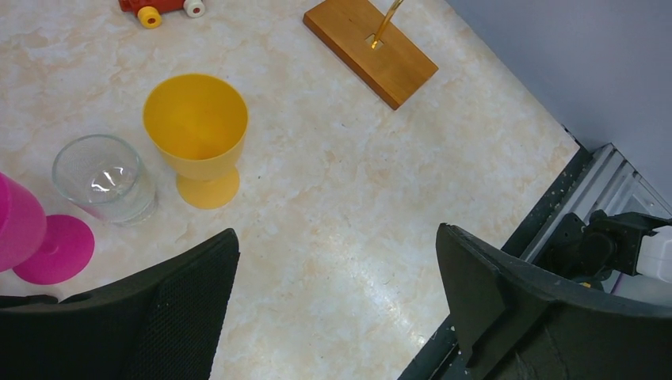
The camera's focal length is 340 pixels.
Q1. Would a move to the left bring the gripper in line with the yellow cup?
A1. Yes

